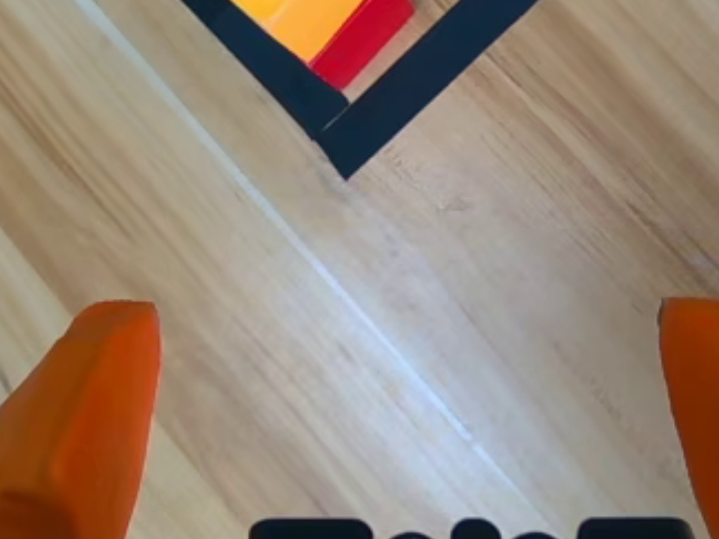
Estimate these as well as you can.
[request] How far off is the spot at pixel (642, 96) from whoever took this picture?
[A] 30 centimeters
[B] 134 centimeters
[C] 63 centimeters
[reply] [A] 30 centimeters
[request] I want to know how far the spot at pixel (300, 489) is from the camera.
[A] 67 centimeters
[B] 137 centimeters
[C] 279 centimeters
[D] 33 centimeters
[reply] [D] 33 centimeters
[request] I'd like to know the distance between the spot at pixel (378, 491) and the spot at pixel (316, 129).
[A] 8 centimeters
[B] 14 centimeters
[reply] [B] 14 centimeters
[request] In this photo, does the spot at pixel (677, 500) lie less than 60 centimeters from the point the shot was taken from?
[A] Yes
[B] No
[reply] [A] Yes
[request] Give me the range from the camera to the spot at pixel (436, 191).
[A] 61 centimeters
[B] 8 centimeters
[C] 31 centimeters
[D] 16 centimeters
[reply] [C] 31 centimeters
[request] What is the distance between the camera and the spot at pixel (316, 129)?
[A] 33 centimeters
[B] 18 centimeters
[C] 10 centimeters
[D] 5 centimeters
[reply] [A] 33 centimeters
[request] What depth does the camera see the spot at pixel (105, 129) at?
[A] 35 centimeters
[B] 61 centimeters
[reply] [A] 35 centimeters
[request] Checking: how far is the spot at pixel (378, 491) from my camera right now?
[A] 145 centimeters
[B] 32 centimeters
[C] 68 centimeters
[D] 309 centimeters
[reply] [B] 32 centimeters
